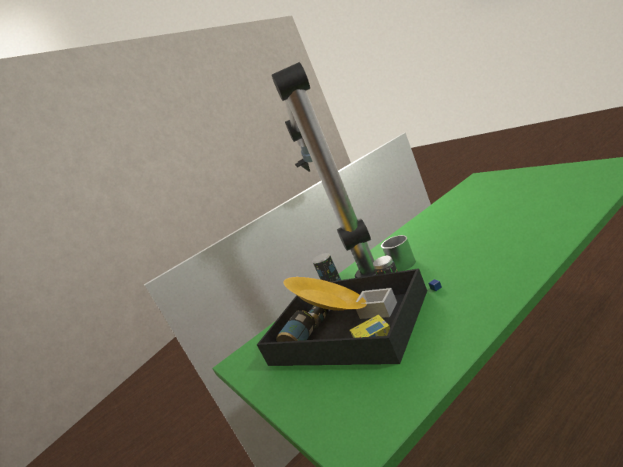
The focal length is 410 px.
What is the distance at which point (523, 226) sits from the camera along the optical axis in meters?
1.280

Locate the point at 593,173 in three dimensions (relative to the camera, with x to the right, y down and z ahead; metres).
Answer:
(0.971, -0.205, 1.415)

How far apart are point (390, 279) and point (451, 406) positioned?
88.1 cm

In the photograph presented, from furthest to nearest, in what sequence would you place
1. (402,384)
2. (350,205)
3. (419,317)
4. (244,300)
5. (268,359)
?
(244,300), (350,205), (268,359), (419,317), (402,384)

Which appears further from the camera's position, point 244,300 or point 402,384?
point 244,300

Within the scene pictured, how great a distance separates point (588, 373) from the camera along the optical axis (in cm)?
161.3

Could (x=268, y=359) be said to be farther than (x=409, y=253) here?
No

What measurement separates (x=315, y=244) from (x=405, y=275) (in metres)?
0.741

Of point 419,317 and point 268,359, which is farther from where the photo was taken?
point 268,359

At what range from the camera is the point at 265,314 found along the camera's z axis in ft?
5.707

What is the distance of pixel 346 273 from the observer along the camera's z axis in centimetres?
150.8

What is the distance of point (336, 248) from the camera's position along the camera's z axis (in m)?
1.933

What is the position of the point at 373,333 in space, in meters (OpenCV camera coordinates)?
(0.156, 0.252, 1.037)

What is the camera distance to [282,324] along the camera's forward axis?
123.1 cm

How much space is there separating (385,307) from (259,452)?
1.050 m

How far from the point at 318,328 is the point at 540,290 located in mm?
600

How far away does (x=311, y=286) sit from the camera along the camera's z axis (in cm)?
123.2

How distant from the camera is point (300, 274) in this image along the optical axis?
1.830 m

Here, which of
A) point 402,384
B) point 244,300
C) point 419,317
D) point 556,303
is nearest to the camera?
point 402,384

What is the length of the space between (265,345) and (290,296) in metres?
0.686

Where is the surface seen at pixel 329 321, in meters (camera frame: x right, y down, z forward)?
(0.053, 0.266, 1.236)

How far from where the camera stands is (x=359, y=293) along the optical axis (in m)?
1.276

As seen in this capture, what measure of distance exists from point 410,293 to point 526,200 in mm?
684
